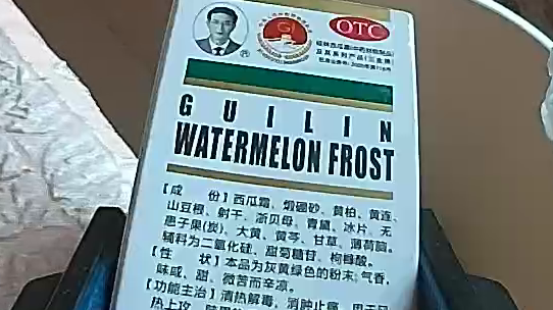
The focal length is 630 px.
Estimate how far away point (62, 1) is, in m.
0.771
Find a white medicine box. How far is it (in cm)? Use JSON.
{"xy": [261, 256], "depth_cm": 9.6}
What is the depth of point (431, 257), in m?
0.097
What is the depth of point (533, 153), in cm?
36.7
